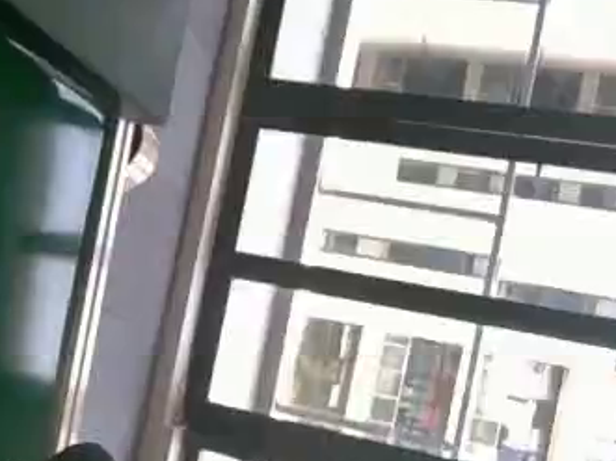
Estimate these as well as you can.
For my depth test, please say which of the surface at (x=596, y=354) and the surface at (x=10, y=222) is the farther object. the surface at (x=596, y=354)
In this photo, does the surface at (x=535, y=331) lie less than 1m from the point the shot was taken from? no
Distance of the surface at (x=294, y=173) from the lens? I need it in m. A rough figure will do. 2.6m
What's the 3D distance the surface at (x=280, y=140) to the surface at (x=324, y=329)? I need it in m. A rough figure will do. 0.6m
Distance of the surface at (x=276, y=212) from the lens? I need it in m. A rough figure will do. 2.6m
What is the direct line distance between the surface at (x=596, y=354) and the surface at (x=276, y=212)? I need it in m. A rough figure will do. 1.0m
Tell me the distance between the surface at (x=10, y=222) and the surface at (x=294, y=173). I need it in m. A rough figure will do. 2.0m
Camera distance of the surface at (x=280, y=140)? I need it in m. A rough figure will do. 2.6m
